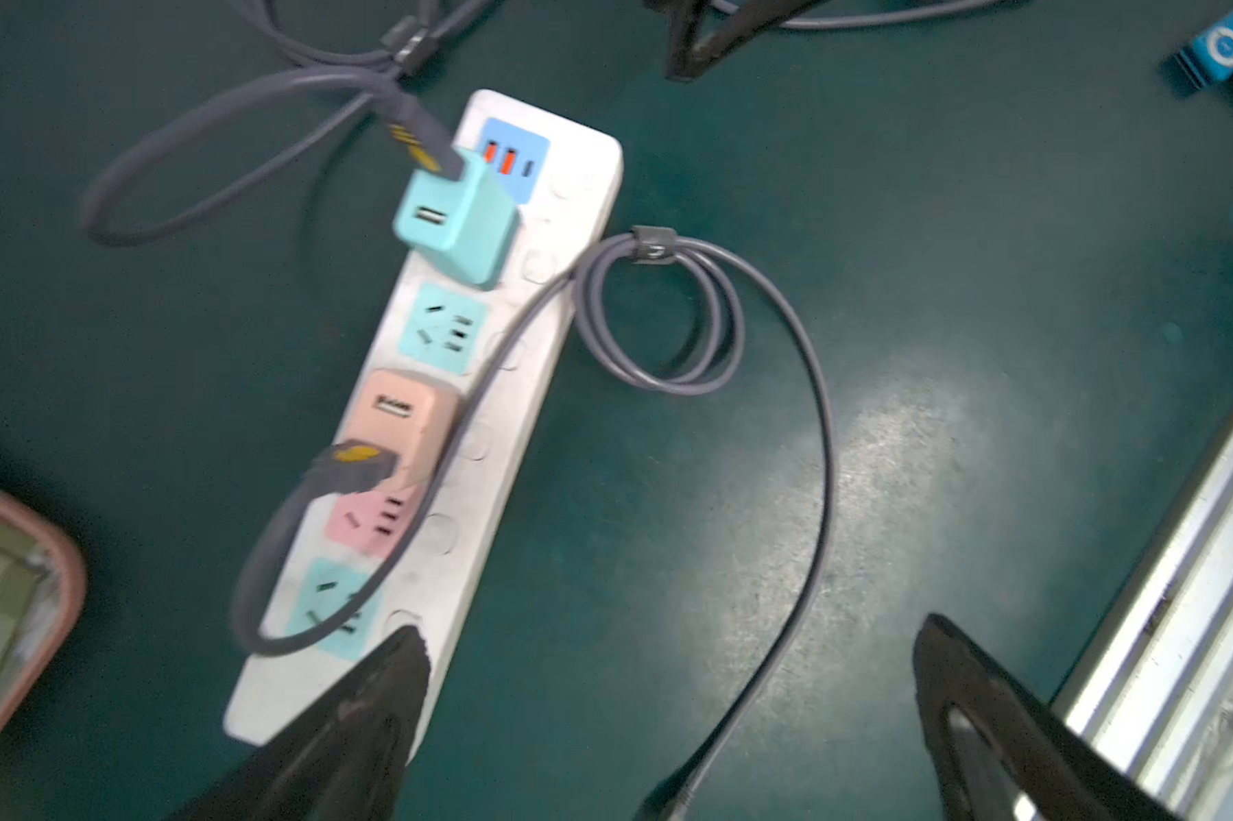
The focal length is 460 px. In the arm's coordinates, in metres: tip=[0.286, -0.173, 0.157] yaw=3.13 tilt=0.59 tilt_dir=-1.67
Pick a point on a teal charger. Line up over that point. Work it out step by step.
Teal charger: at (455, 219)
Where the gripper would land: (635, 536)
Gap right in the image ≈ -0.070 m
Gap up in the image ≈ 0.121 m
Image right, in the arm's axes = (cos(yaw), sin(yaw)) = (cos(3.13), sin(3.13)) = (-1.000, 0.012)
Image up, in the arm's axes = (-sin(yaw), cos(yaw)) = (-0.012, -1.000)
Move = gap right · image right + gap up · image up = -0.070 · (-1.000, 0.012) + 0.121 · (-0.012, -1.000) = (0.069, -0.122) m
New position = tip + move = (0.286, -0.173) + (0.069, -0.122) = (0.355, -0.295) m
Length of the move = √(0.069² + (-0.122)²) = 0.140 m
Lined up before the move (within 0.02 m)? 0.140 ≥ 0.02, so no
